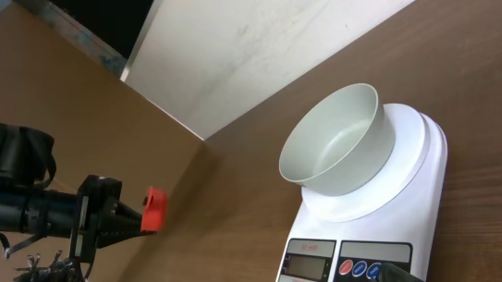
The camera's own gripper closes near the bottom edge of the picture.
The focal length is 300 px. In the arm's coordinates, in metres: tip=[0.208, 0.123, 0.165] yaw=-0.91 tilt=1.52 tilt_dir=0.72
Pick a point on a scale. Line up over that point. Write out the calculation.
Scale: at (366, 227)
Going straight down, the gripper lands: below the image
Gap right in the image ≈ 0.002 m
Gap up in the image ≈ 0.141 m
Image right, in the arm's axes = (cos(yaw), sin(yaw)) = (cos(-0.91), sin(-0.91)) = (0.614, -0.790)
Image up, in the arm's axes = (-sin(yaw), cos(yaw)) = (0.790, 0.614)
Move = gap right × image right + gap up × image up = 0.002 × (0.614, -0.790) + 0.141 × (0.790, 0.614) = (0.113, 0.085) m
Target = tip + move = (0.208, 0.123) + (0.113, 0.085) = (0.321, 0.208) m
Distance to move = √(0.113² + 0.085²) = 0.141 m
Already lined up (within 0.02 m)? 0.141 ≥ 0.02, so no
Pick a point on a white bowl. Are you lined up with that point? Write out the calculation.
White bowl: at (339, 143)
Going straight down, the gripper lands: below the image
Gap right in the image ≈ 0.028 m
Gap up in the image ≈ 0.247 m
Image right, in the arm's axes = (cos(yaw), sin(yaw)) = (cos(-0.91), sin(-0.91)) = (0.614, -0.790)
Image up, in the arm's axes = (-sin(yaw), cos(yaw)) = (0.790, 0.614)
Move = gap right × image right + gap up × image up = 0.028 × (0.614, -0.790) + 0.247 × (0.790, 0.614) = (0.212, 0.130) m
Target = tip + move = (0.208, 0.123) + (0.212, 0.130) = (0.420, 0.253) m
Distance to move = √(0.212² + 0.130²) = 0.249 m
Lined up (within 0.02 m)? 0.249 ≥ 0.02, so no
